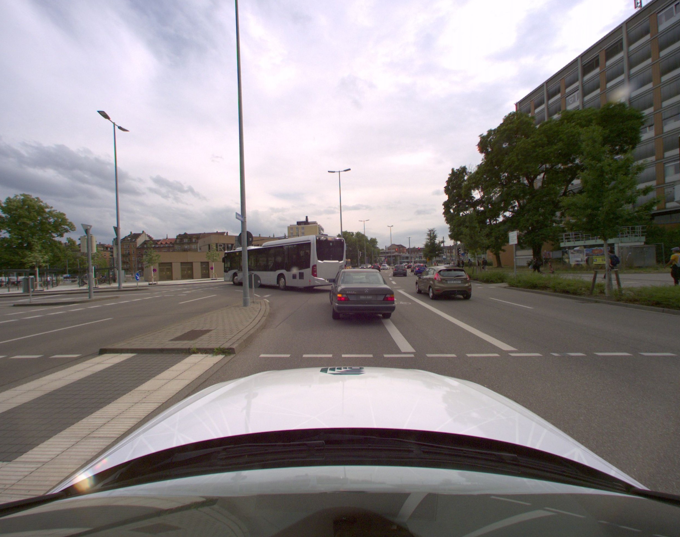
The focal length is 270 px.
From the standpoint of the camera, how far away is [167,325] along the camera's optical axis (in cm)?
691

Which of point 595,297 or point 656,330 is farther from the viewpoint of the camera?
point 595,297

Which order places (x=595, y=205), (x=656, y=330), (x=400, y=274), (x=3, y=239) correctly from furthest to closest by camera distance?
(x=3, y=239)
(x=400, y=274)
(x=595, y=205)
(x=656, y=330)

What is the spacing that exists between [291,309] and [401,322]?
408cm

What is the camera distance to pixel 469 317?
24.7ft

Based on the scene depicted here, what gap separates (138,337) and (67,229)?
88.2 metres

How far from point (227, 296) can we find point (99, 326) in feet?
22.7

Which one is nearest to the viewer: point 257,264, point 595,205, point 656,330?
point 656,330

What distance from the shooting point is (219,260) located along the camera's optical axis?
40268 millimetres

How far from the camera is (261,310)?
27.8 ft

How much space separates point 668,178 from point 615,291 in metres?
48.9

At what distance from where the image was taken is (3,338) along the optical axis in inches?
236

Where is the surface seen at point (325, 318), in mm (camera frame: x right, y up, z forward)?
(-425, -1420, 7806)

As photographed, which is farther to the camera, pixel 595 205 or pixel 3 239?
pixel 3 239

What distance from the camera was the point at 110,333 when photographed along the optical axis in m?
6.24

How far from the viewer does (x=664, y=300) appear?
854 cm

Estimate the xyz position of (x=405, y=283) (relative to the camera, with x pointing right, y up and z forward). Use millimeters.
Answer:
(5272, -1151, 21573)

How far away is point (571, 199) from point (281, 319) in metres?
12.7

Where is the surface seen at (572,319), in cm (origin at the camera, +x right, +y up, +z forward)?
(610, -132, 708)

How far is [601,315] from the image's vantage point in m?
7.60

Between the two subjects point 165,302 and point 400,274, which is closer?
point 165,302

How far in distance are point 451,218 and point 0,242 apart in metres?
95.7

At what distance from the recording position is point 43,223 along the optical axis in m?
62.5
